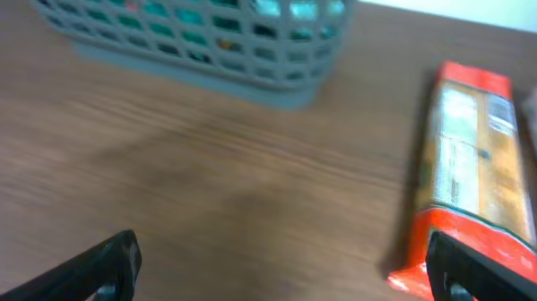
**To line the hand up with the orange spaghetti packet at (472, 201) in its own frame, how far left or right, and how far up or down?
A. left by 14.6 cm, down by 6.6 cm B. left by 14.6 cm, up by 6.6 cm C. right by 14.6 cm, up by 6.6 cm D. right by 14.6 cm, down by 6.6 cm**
D

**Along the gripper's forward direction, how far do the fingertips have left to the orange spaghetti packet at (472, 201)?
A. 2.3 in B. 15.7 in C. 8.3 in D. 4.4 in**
D

